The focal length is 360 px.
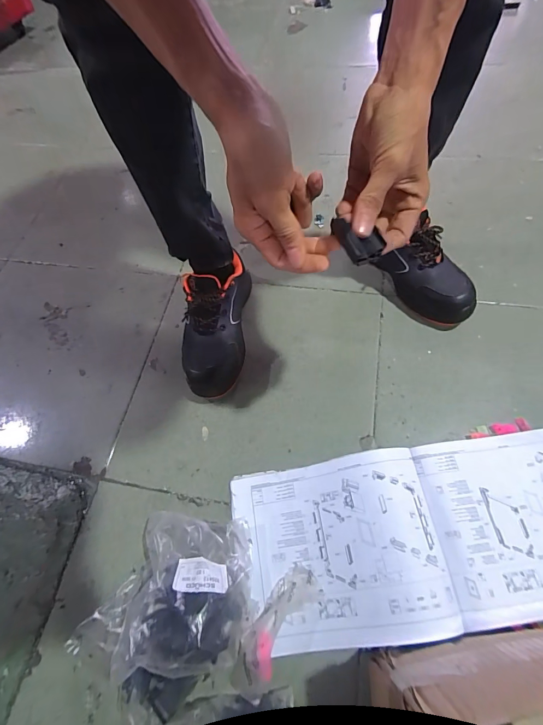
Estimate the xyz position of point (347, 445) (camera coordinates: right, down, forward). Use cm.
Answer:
(11.2, 12.3, 52.8)

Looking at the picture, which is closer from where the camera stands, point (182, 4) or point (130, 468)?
point (182, 4)

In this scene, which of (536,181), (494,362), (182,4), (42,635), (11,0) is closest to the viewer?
(182,4)

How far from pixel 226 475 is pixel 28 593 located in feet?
0.95

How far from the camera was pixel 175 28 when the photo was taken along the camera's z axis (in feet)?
0.77

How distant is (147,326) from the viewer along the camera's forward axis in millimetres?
668

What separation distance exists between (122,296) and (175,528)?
0.45 m

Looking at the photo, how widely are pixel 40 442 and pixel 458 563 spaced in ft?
2.03

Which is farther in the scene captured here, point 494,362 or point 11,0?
point 11,0

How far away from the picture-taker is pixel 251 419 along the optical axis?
0.57 meters

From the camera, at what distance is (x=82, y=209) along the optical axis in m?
0.83

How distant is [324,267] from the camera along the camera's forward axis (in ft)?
1.04

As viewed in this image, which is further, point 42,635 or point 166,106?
point 42,635

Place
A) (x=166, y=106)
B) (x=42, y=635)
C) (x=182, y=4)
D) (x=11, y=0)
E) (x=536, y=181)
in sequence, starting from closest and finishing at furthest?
1. (x=182, y=4)
2. (x=166, y=106)
3. (x=42, y=635)
4. (x=536, y=181)
5. (x=11, y=0)

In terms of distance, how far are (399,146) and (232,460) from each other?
43.5 cm

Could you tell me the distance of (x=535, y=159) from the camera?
0.76 m

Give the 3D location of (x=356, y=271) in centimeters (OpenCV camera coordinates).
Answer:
(16.1, -17.1, 67.5)

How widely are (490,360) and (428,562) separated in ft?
1.07

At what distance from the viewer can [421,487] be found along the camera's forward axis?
46.4cm

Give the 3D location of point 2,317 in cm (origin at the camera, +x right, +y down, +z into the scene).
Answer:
(-52.7, -8.7, 70.2)

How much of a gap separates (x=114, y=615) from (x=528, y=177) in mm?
1038

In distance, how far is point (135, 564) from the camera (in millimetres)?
474

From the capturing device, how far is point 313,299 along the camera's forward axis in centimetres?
66.1
